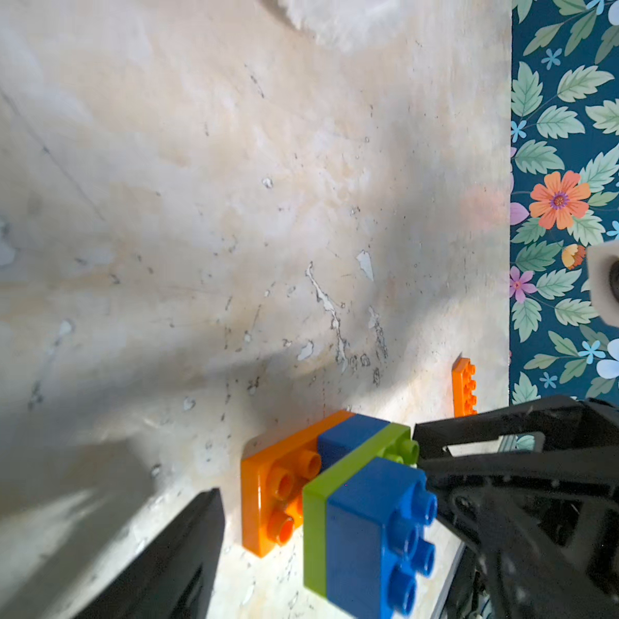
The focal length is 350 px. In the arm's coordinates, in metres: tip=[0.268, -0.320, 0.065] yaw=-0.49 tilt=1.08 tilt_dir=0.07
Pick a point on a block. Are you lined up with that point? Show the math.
Block: at (361, 514)
Spot straight below the gripper: (248, 470)
Error right in the image ≈ 0.003 m
Error up in the image ≈ -0.004 m
Image right, in the arm's axes = (cos(yaw), sin(yaw)) = (cos(-0.49), sin(-0.49)) = (0.882, -0.471)
Image up, in the arm's axes = (-sin(yaw), cos(yaw)) = (0.471, 0.882)
Move = error right * image right + error up * image up = 0.003 * (0.882, -0.471) + (-0.004) * (0.471, 0.882) = (0.001, -0.005) m
New position = tip + move = (0.268, -0.320) + (0.001, -0.005) = (0.269, -0.325) m
Distance to move = sqrt(0.001^2 + (-0.005)^2) = 0.005 m
Lined up (within 0.02 m)? 0.005 < 0.02, so yes
